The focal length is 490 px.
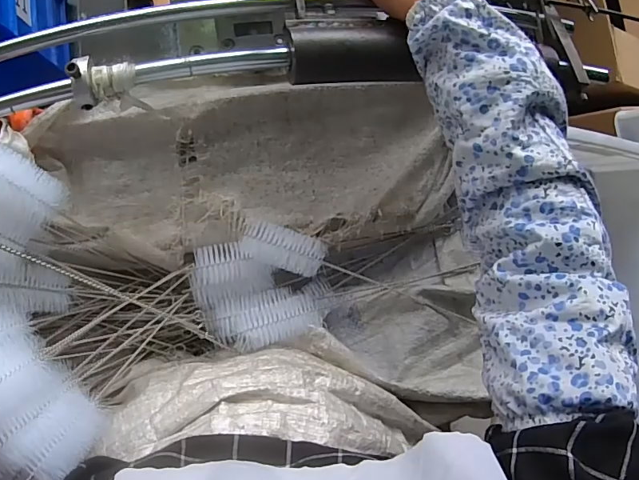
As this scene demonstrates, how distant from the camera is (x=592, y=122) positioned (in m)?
0.925

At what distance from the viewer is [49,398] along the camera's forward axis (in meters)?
0.289

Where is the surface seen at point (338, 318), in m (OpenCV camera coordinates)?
(0.019, 0.078, 0.482)

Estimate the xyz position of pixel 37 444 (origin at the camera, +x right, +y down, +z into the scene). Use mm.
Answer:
(-184, 129, 262)

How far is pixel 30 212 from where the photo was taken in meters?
0.304

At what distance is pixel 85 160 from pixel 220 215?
136 mm

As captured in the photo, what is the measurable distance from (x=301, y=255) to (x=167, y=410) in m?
0.173

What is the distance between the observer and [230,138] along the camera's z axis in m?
0.433

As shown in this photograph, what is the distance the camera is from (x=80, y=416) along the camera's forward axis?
29.9 cm

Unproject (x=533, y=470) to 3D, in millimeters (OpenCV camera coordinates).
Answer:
(109, 107, 206)

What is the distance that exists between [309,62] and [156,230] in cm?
20.4

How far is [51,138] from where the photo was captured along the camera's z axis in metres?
0.390

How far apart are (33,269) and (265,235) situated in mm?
198

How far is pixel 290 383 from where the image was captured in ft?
1.204

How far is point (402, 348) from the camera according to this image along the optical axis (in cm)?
46.4

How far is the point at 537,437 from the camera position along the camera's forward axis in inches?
8.39

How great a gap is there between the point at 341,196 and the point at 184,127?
0.157m
